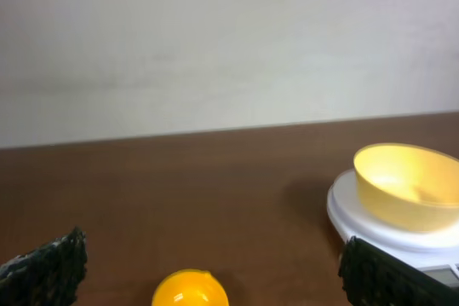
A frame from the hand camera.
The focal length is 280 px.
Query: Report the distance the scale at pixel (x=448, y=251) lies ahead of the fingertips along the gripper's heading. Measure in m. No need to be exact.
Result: 0.13m
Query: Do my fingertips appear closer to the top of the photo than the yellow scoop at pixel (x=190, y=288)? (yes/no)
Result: Yes
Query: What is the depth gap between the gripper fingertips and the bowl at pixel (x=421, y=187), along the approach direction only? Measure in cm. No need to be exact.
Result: 21cm
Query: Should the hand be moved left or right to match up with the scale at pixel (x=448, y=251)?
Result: Right
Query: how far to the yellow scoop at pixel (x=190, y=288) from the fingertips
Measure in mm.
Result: 182mm
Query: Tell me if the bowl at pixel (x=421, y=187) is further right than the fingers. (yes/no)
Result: Yes
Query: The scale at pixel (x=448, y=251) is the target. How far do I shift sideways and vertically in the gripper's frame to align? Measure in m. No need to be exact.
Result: 0.23m right; 0.14m down
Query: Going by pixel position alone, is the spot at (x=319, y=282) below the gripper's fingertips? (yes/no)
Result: Yes
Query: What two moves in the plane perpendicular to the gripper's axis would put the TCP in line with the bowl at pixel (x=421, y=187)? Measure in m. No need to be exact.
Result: 0.25m right; 0.11m down
